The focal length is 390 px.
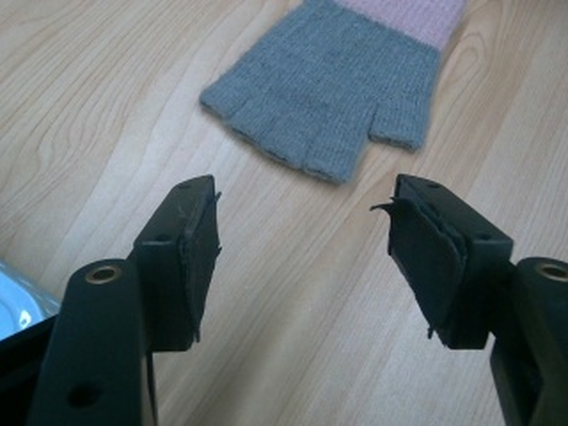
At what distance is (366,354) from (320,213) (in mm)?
68

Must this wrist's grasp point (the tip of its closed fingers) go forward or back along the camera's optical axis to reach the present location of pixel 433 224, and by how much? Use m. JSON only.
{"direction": "back", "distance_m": 0.020}

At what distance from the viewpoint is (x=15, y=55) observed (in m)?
0.219

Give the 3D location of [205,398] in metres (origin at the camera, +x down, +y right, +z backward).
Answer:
(0.077, -0.033, -0.159)

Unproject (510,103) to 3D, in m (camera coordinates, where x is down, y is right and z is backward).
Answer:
(-0.063, 0.131, -0.224)

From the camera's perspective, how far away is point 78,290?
7.0 cm

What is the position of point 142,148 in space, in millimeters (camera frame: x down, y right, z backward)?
(-34, -74, -201)

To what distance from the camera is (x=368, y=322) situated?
0.574 ft

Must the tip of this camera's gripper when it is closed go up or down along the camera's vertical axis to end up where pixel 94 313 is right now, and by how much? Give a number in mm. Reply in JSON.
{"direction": "down", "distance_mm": 21}

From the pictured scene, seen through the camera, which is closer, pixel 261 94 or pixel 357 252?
pixel 357 252

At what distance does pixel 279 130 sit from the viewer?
0.660 feet

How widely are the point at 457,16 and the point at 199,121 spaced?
17.8cm

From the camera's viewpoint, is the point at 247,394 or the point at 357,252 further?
the point at 357,252

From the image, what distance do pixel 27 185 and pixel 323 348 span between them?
6.47 inches

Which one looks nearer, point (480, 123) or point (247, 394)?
point (247, 394)

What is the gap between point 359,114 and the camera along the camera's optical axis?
21.2cm

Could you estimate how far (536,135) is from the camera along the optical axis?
0.712 ft

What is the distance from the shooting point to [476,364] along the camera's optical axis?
0.171 m

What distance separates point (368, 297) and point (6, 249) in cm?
17.0

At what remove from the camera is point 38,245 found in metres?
0.178

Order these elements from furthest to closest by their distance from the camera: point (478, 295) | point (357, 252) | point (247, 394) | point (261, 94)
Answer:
point (261, 94)
point (357, 252)
point (247, 394)
point (478, 295)

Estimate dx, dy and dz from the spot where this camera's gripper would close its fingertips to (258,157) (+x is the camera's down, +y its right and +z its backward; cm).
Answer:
(-2.5, -1.7, -9.5)

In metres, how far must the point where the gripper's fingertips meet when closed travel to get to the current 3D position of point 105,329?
0.061

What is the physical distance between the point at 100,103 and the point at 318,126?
12.0cm

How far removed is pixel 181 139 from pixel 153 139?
0.015 meters

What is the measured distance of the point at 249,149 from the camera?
20.4 cm

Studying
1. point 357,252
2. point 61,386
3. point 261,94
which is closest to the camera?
point 61,386
